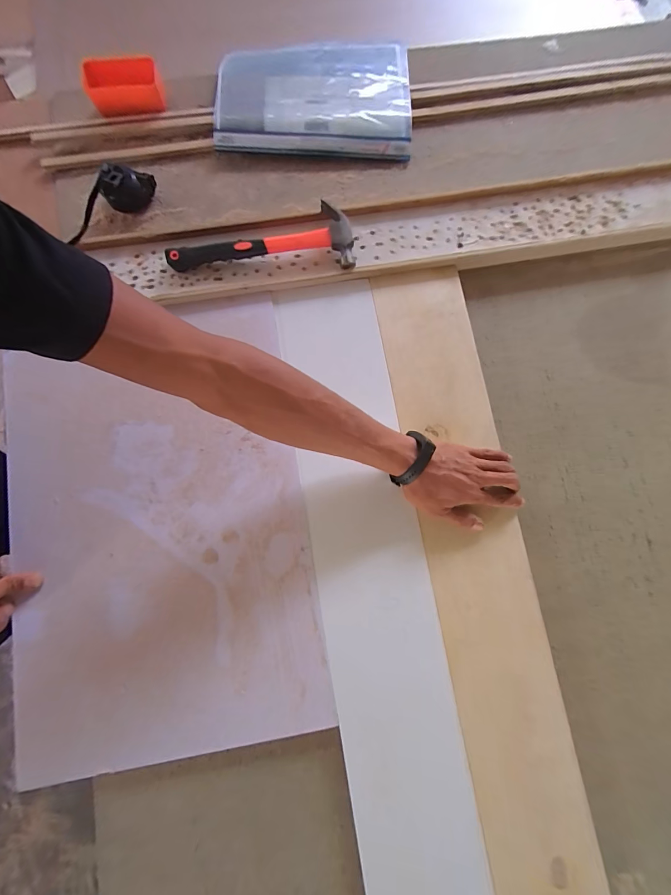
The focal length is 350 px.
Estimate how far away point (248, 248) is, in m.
0.485
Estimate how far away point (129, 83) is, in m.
0.502
